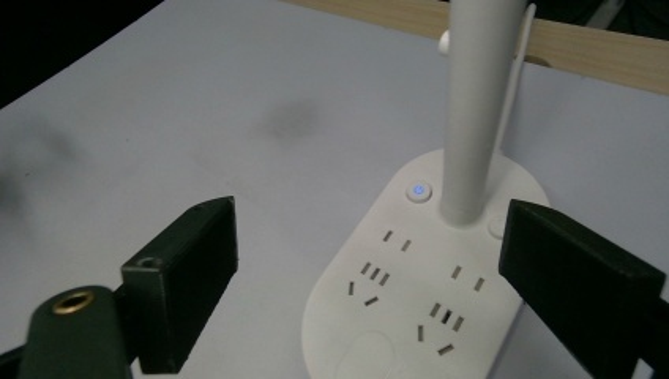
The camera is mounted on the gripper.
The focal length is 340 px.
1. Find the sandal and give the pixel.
Not in frame.
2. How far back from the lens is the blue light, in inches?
8.6 in.
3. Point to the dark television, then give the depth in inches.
No dark television visible.
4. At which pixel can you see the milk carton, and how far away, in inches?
Not in view.
